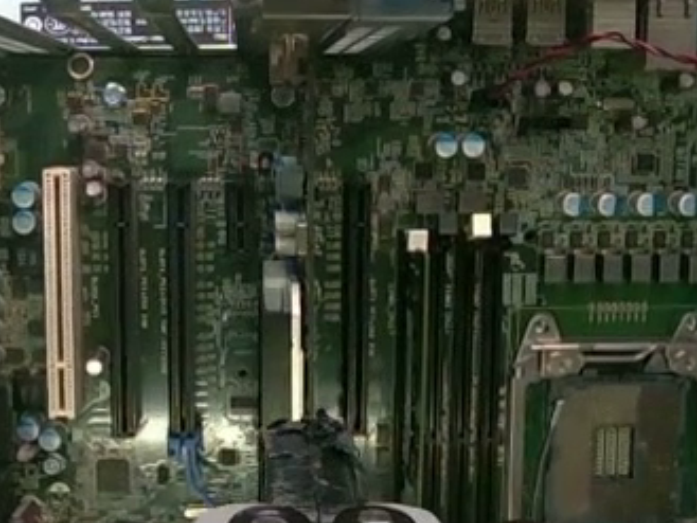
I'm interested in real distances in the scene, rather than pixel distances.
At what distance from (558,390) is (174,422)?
5.44 inches

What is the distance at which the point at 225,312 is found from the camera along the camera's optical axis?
296 millimetres

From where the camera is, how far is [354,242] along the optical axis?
29.6 centimetres

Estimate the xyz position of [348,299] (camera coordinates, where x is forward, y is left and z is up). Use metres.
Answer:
(0.299, 0.001, -0.013)

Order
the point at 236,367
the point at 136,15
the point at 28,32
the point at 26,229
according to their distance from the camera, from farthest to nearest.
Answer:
the point at 236,367
the point at 26,229
the point at 28,32
the point at 136,15

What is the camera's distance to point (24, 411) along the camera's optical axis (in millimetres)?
290

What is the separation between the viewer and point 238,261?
293mm

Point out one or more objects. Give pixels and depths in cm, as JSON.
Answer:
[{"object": "empty CPU socket", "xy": [617, 445], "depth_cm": 32.0}, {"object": "gpu", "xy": [284, 337], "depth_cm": 23.5}, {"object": "motherboard", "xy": [545, 164], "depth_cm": 30.1}]

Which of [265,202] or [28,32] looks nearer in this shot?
[28,32]

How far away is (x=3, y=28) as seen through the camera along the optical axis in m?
0.198

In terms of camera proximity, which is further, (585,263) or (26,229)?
(585,263)

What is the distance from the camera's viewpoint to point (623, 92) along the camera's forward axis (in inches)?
11.83

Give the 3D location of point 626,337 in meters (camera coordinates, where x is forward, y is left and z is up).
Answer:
(0.314, -0.099, -0.027)

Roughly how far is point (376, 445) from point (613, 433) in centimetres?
8.7

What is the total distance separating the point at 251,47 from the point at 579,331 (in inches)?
6.12

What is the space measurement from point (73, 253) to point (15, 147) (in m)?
0.043

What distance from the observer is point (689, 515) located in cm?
32.8

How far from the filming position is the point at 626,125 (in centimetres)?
30.2
